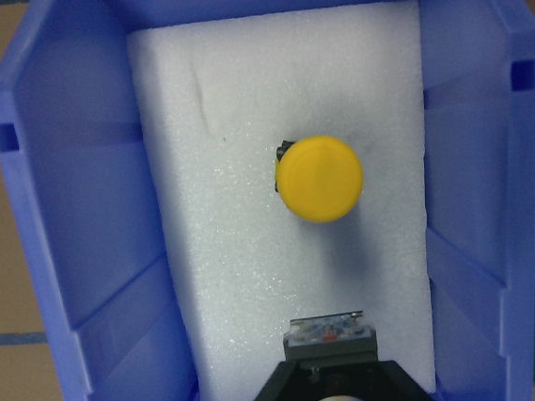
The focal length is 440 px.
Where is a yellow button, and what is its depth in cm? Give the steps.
Pixel: (319, 171)
Edge pixels: (277, 187), (361, 171)
Apparent span = √((361 - 277)² + (187 - 171)²) = 86 px
Physical span ≈ 3.8 cm
Distance from the camera = focal length × physical span / apparent span = 440 × 3.8 / 86 = 19.4 cm
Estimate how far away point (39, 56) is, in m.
0.177
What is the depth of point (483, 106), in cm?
17.9
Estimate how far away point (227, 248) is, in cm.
28.1
